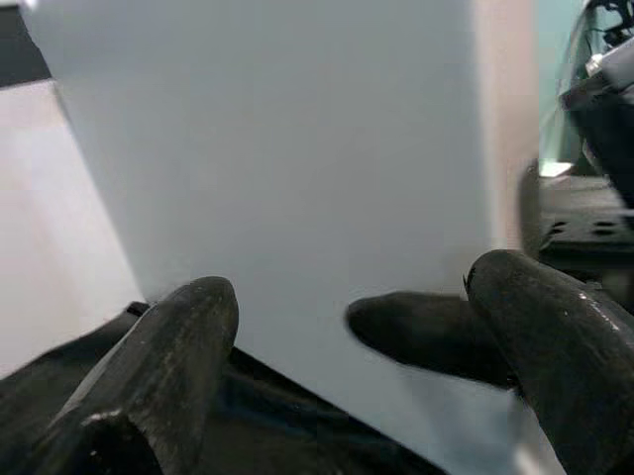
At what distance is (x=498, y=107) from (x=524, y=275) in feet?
0.239

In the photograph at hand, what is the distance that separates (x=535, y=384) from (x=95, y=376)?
7.7 cm

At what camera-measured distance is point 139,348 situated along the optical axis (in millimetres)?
66

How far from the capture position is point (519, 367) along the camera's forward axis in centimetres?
8.0

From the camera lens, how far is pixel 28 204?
488 millimetres

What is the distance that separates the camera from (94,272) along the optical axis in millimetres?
541

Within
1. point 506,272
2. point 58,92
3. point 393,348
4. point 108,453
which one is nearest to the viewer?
point 108,453

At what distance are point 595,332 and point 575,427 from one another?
17mm

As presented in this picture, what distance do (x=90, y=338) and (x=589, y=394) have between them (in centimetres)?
53.0

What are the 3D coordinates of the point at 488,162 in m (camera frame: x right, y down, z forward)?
(0.058, -0.026, 0.138)

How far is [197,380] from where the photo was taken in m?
0.071

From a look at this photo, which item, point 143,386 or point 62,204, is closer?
point 143,386

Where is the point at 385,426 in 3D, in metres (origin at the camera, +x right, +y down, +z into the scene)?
(0.039, 0.116, 0.247)

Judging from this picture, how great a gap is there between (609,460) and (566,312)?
0.075ft

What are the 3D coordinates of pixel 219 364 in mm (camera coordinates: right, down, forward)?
(-22, 27, 84)

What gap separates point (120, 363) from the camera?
0.063 metres

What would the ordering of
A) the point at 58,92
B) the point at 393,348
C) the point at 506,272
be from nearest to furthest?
the point at 506,272, the point at 393,348, the point at 58,92

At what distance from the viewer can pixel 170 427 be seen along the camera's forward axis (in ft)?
0.208

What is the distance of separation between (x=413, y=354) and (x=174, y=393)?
85mm

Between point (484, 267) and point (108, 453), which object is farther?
point (484, 267)

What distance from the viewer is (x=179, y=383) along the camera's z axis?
66 mm

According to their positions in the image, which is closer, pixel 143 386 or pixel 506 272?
pixel 143 386

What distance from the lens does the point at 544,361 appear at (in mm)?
74
